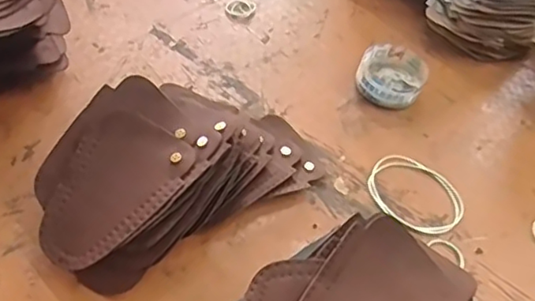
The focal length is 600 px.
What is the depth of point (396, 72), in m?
0.581
